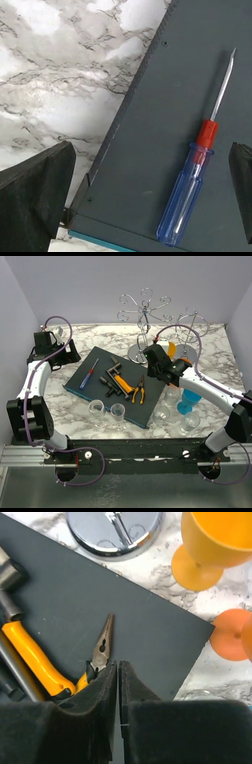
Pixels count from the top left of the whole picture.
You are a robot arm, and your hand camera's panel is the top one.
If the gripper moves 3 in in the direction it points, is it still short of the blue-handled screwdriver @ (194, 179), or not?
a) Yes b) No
b) No
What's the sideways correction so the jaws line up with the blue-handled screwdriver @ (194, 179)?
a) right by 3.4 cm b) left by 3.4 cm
a) right by 3.4 cm
